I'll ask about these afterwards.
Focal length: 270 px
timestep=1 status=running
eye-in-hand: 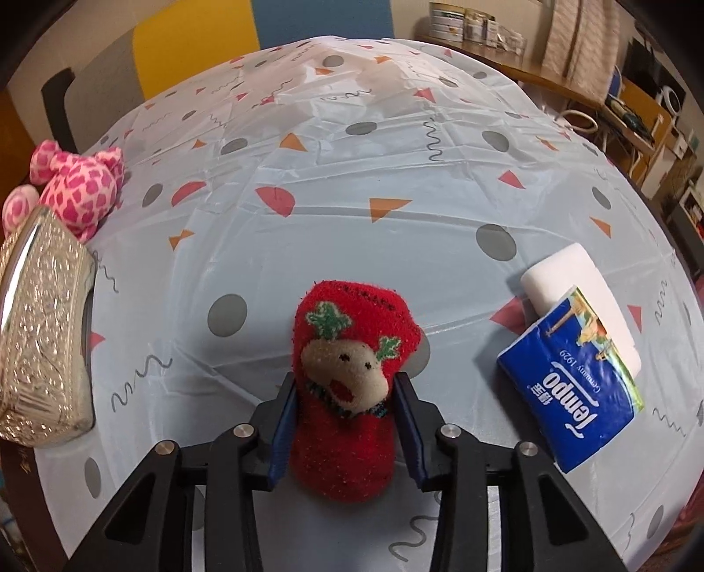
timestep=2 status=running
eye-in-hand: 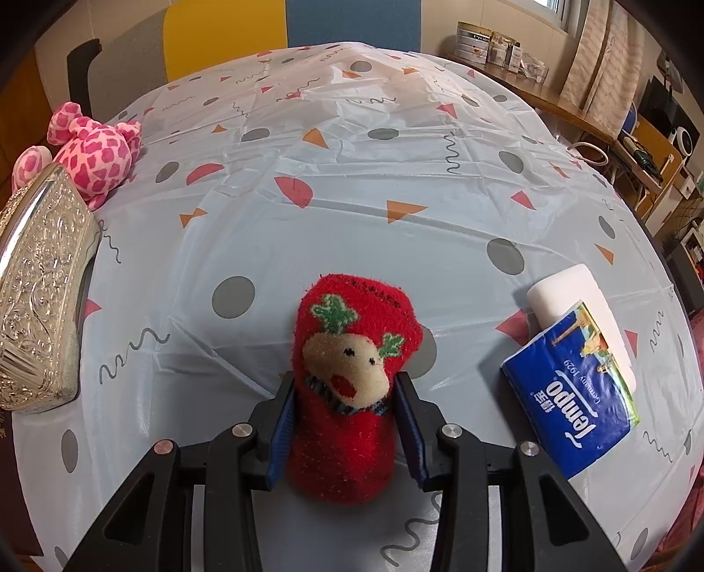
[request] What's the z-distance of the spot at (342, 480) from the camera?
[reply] 0.09 m
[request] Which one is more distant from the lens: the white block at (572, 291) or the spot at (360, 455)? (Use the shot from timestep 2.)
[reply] the white block at (572, 291)
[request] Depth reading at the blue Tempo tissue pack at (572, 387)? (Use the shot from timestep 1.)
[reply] 0.08 m
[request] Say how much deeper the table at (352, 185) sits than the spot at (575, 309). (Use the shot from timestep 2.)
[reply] 0.09 m
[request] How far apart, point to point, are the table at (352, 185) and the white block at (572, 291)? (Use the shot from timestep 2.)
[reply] 0.17 m
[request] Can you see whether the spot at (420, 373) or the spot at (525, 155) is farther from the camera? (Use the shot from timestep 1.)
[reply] the spot at (525, 155)
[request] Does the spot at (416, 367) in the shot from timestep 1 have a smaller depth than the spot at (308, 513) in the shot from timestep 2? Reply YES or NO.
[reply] NO
